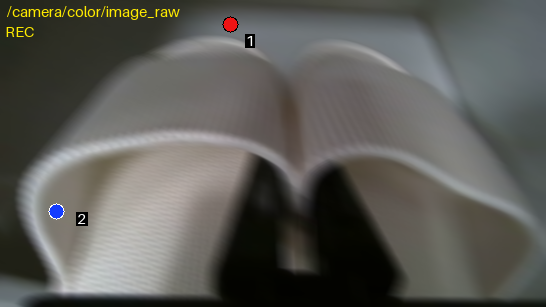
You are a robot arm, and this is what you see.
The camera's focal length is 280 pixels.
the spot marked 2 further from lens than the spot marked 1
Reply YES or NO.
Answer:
NO.
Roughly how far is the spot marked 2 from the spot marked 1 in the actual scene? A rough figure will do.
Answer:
The distance is about 219 millimeters.
